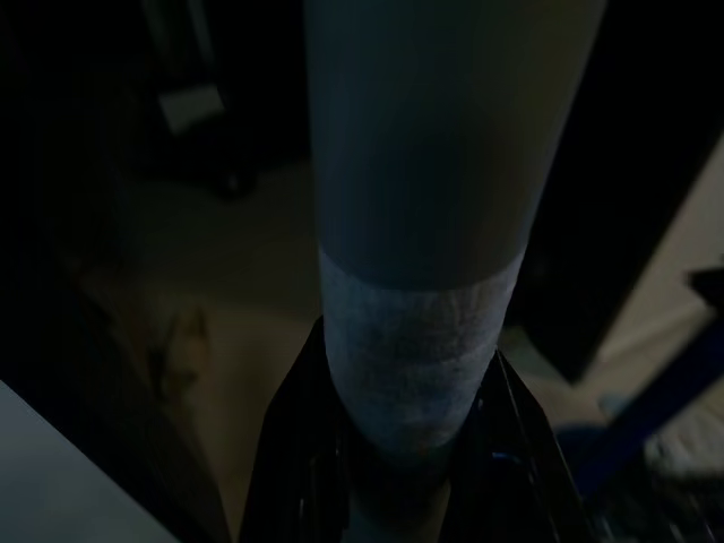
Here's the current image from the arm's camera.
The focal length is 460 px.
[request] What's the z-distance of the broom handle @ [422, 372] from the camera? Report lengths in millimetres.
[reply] 57 millimetres
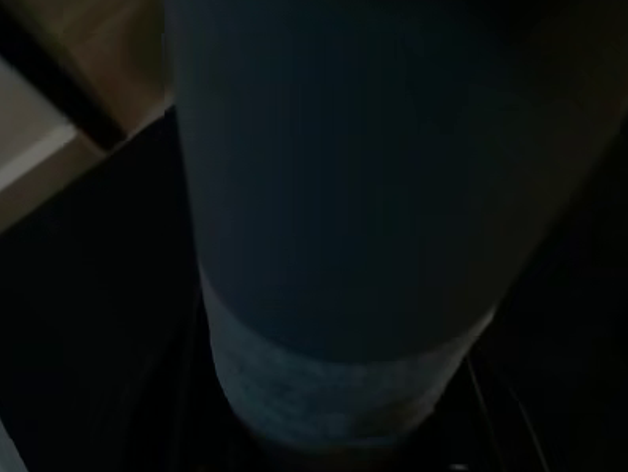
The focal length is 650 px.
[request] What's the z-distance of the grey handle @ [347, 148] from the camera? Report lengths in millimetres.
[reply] 43 millimetres
